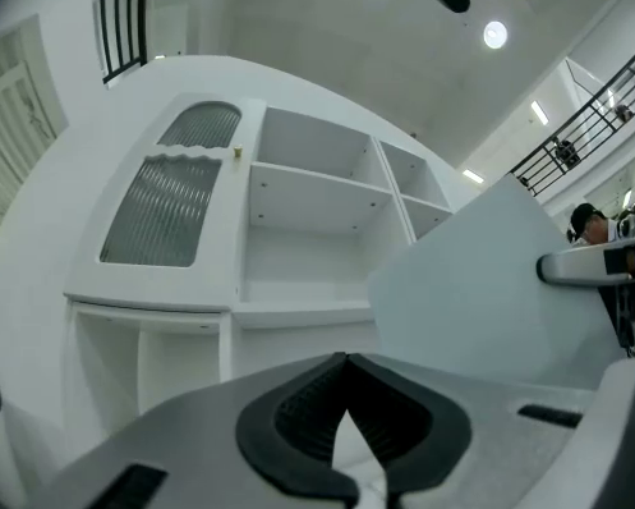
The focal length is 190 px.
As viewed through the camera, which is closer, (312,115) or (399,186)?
(312,115)

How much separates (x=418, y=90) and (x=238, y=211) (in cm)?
466.0

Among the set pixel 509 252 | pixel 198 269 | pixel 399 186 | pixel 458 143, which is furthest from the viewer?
pixel 458 143

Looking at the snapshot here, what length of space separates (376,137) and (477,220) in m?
0.657

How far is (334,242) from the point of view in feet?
2.222

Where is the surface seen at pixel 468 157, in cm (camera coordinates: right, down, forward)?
(356.2, -242.9, 356.7)

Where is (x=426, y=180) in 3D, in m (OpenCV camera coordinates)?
(0.460, -0.326, 0.726)

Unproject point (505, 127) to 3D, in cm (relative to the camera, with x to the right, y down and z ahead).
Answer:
(410.1, -301.4, 269.2)

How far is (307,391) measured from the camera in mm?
72

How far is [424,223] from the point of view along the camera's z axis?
0.651 metres

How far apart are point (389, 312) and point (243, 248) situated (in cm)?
35.2

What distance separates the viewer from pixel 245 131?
0.441m

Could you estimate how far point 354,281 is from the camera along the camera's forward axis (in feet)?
2.063

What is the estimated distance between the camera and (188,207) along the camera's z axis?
0.316 metres

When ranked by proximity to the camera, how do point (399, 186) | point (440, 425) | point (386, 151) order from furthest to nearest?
point (399, 186), point (386, 151), point (440, 425)

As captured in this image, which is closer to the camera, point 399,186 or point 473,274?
point 473,274

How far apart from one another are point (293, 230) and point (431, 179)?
60.2 centimetres

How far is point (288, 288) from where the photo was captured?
557mm

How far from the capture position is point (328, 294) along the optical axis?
584mm

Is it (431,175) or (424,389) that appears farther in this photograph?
(431,175)

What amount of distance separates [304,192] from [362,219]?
22.2cm

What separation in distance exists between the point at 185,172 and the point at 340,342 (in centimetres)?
56.5

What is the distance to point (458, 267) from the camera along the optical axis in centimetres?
16.5
